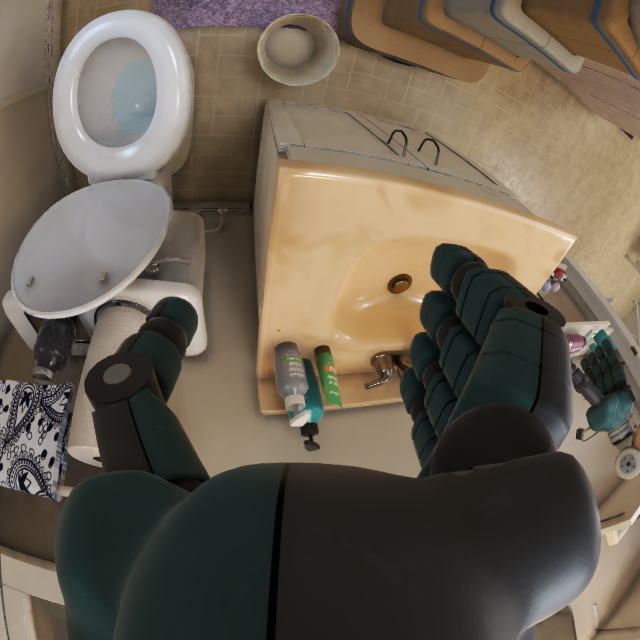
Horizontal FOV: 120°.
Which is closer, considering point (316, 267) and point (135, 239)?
point (316, 267)

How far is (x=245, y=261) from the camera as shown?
0.95 meters

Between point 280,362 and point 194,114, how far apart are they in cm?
93.5

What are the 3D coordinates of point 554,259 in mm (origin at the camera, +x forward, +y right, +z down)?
(537, 527, -136)

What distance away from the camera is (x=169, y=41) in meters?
0.39

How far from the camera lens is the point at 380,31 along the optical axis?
0.59 meters

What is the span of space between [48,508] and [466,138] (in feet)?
6.01

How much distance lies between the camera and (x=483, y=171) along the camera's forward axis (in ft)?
2.32

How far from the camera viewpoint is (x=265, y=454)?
1.884 ft

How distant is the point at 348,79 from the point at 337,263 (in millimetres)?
870

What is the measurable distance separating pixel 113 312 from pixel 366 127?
0.76m

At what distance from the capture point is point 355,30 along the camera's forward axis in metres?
0.58

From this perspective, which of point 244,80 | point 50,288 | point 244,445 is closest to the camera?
point 50,288

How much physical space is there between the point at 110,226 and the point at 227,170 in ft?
2.23

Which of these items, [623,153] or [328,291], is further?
[623,153]

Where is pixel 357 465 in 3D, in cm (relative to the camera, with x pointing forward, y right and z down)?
(59.5, 7.9, 30.8)

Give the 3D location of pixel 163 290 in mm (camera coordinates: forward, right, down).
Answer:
(511, -288, -54)

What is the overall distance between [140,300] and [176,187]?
774 mm

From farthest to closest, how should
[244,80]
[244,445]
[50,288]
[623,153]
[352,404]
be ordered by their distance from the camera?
1. [623,153]
2. [244,80]
3. [352,404]
4. [244,445]
5. [50,288]

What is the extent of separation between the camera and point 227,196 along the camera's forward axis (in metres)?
1.14

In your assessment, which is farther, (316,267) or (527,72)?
(527,72)

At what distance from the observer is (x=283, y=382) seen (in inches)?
20.53

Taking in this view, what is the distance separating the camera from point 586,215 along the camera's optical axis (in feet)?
4.95
